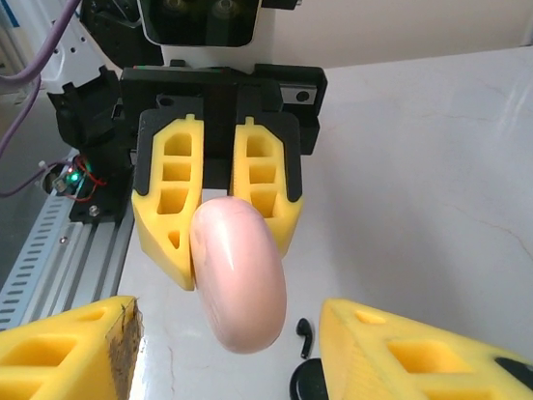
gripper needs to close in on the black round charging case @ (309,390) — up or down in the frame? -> down
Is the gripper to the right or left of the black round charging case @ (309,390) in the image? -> left
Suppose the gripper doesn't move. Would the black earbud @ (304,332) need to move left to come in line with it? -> yes
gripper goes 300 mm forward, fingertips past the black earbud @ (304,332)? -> yes
